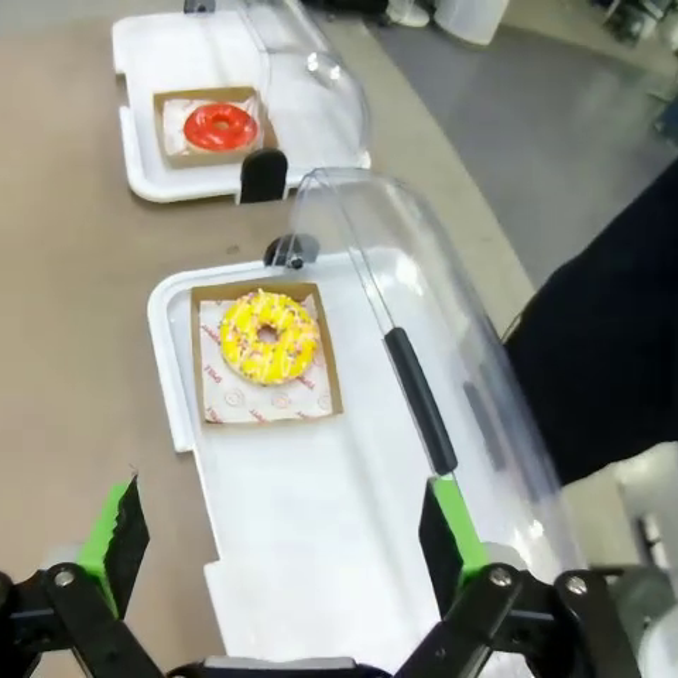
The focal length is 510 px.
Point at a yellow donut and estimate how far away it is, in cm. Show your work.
Location: (269, 363)
Opposite edges: (225, 316), (311, 359)
Apparent span = √((311 − 225)² + (359 − 316)²) = 96 px
Actual span ≈ 9.0 cm
Depth = focal length × actual span / apparent span = 510 × 9.0 / 96 = 47.8 cm
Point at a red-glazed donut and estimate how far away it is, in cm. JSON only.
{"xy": [216, 126], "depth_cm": 60.2}
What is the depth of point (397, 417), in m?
0.490
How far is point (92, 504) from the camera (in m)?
0.419
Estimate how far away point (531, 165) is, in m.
2.166
